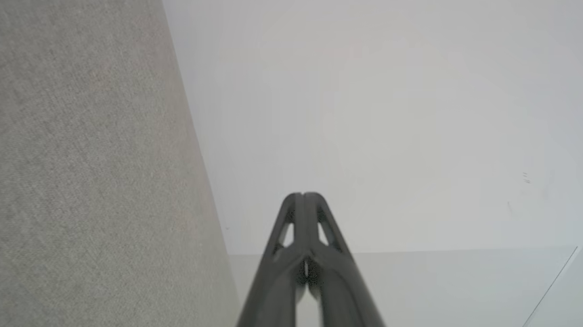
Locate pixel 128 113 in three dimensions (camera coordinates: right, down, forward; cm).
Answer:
(-13.0, -4.0, 27.0)

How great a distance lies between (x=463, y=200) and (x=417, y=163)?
14.8cm

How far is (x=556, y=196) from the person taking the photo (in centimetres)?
66.4

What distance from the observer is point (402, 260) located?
84.1 centimetres

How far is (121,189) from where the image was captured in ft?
0.833

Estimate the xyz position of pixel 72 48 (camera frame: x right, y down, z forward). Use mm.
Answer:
(-137, -73, 208)

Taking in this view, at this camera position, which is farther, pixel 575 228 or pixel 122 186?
pixel 575 228

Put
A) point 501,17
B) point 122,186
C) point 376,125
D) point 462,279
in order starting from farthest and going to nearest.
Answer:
point 462,279
point 376,125
point 501,17
point 122,186

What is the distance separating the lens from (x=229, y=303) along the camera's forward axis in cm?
58.8

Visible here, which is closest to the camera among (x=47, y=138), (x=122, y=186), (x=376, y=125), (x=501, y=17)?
(x=47, y=138)

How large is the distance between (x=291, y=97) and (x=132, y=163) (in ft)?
1.226

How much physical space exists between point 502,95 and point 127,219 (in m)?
0.579

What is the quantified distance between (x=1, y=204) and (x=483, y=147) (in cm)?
67.6

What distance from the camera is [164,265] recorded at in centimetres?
32.0

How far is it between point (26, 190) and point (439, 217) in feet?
2.433

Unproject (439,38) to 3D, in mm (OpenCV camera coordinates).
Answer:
(230, -195, 501)

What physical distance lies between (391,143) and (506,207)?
0.305 m

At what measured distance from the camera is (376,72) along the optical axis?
1.833 feet

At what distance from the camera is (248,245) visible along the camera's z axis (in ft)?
2.892

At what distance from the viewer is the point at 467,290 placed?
90.6 centimetres

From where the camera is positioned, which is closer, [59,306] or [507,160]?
[59,306]

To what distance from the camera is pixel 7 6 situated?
16.1 cm

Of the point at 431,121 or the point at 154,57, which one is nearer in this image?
the point at 154,57
